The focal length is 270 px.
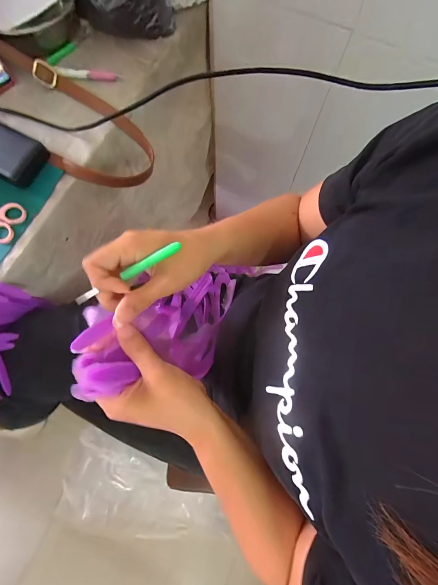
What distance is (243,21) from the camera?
477 mm

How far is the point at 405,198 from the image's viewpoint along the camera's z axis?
0.21 meters

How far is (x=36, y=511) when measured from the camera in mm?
1171

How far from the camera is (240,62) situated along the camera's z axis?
565 mm

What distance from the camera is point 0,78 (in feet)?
1.42

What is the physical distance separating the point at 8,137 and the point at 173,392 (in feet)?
1.42

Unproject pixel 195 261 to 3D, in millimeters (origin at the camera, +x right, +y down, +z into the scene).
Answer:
(-23, -28, 261)

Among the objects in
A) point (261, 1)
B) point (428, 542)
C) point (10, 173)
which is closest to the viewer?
point (428, 542)

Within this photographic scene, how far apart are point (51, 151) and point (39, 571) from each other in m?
1.61

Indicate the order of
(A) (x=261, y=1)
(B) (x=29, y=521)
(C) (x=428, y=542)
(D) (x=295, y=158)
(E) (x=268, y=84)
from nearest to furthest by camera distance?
(C) (x=428, y=542) → (A) (x=261, y=1) → (E) (x=268, y=84) → (D) (x=295, y=158) → (B) (x=29, y=521)

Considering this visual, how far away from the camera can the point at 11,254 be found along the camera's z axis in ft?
1.22

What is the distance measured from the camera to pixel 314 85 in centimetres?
56.7

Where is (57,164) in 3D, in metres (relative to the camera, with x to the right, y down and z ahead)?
(-0.239, -0.187, 0.405)

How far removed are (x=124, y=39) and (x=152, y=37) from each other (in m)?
0.05

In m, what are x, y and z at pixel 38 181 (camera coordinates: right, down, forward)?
(-0.264, -0.159, 0.397)

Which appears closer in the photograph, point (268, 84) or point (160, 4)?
point (160, 4)

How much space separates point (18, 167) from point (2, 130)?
0.06m

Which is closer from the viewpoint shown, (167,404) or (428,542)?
(428,542)

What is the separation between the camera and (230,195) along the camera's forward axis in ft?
3.08

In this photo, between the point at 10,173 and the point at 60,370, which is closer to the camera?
the point at 10,173

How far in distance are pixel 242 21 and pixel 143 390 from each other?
0.60 metres

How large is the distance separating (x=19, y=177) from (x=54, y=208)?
2.78 inches

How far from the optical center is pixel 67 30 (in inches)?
18.51
